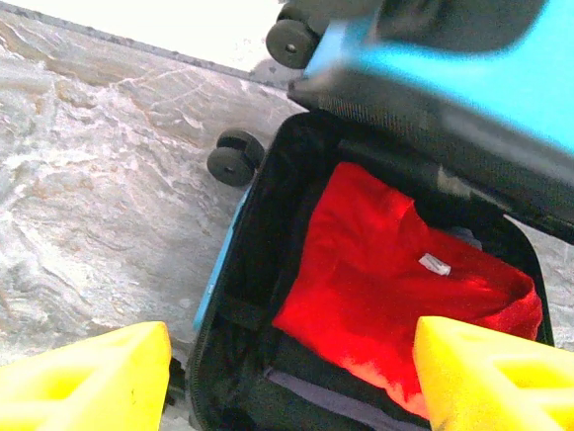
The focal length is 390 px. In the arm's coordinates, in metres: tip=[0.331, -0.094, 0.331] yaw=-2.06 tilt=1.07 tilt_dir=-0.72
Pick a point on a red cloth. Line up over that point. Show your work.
Red cloth: at (362, 292)
Going straight down, the gripper lands at: (152, 414)
Offset right in the image ≈ 0.149 m
Offset up in the image ≈ 0.093 m
Image right, in the arm's axes = (cos(yaw), sin(yaw)) = (cos(-2.06), sin(-2.06)) = (-0.470, -0.883)
Image up, in the arm's axes = (-sin(yaw), cos(yaw)) = (0.883, -0.470)
Move = offset right × image right + offset up × image up = 0.149 × (-0.470, -0.883) + 0.093 × (0.883, -0.470) = (0.012, -0.175) m
Target = tip + move = (0.331, -0.094) + (0.012, -0.175) = (0.343, -0.269) m
Length of the move = √(0.012² + (-0.175)²) = 0.175 m
Lined up before moving (within 0.02 m)? 0.175 ≥ 0.02, so no
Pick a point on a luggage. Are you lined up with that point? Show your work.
Luggage: at (432, 139)
Going straight down, the gripper lands at: (152, 414)
Offset right in the image ≈ 0.069 m
Offset up in the image ≈ 0.090 m
Image right, in the arm's axes = (cos(yaw), sin(yaw)) = (cos(-2.06), sin(-2.06)) = (-0.470, -0.883)
Image up, in the arm's axes = (-sin(yaw), cos(yaw)) = (0.883, -0.470)
Move = offset right × image right + offset up × image up = 0.069 × (-0.470, -0.883) + 0.090 × (0.883, -0.470) = (0.047, -0.103) m
Target = tip + move = (0.331, -0.094) + (0.047, -0.103) = (0.378, -0.197) m
Length of the move = √(0.047² + (-0.103)²) = 0.113 m
Lined up (within 0.02 m)? 0.113 ≥ 0.02, so no
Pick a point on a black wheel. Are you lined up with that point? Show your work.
Black wheel: at (230, 164)
Going straight down, the gripper lands at: (152, 414)
Offset right in the image ≈ 0.036 m
Offset up in the image ≈ 0.250 m
Image right, in the arm's axes = (cos(yaw), sin(yaw)) = (cos(-2.06), sin(-2.06)) = (-0.470, -0.883)
Image up, in the arm's axes = (-sin(yaw), cos(yaw)) = (0.883, -0.470)
Move = offset right × image right + offset up × image up = 0.036 × (-0.470, -0.883) + 0.250 × (0.883, -0.470) = (0.204, -0.149) m
Target = tip + move = (0.331, -0.094) + (0.204, -0.149) = (0.535, -0.243) m
Length of the move = √(0.204² + (-0.149)²) = 0.253 m
Lined up (within 0.02 m)? 0.253 ≥ 0.02, so no
